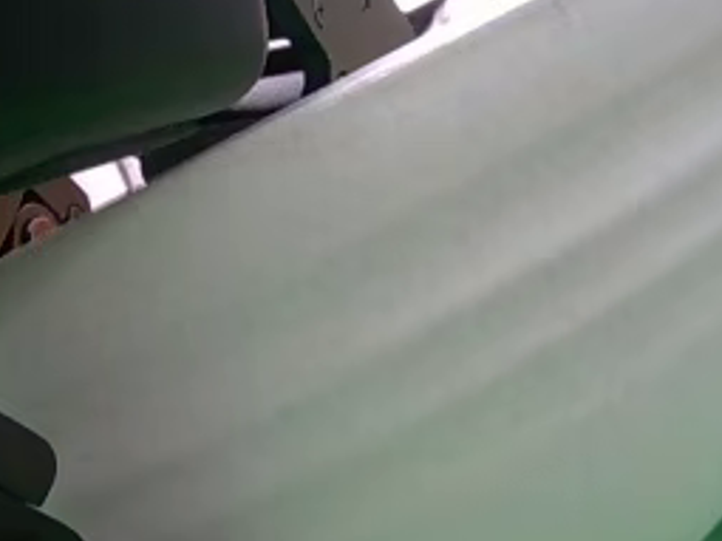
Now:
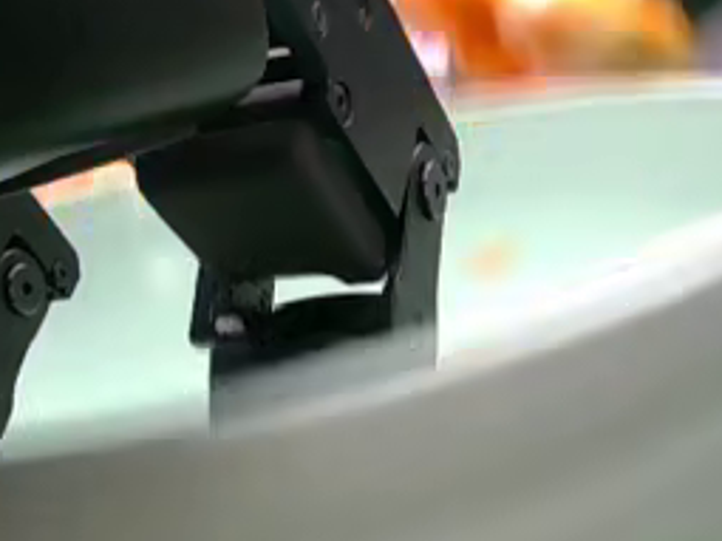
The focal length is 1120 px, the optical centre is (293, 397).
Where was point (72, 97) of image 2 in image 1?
on the gripper
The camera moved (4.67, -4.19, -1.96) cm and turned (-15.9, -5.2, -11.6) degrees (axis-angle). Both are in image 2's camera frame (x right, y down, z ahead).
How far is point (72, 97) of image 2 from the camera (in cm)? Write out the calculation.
Match in image 1: it moves with the camera, so can't triangulate
Depth by eye ≈ 6.2 cm
